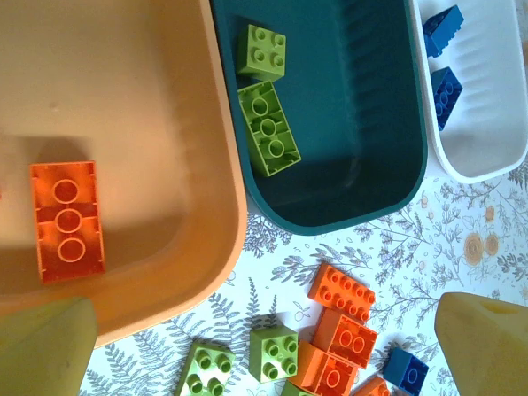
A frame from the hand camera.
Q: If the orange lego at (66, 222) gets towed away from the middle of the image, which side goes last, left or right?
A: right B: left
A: A
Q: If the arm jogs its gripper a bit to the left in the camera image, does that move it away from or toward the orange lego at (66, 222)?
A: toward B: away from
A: A
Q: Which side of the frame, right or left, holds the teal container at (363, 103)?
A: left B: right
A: B
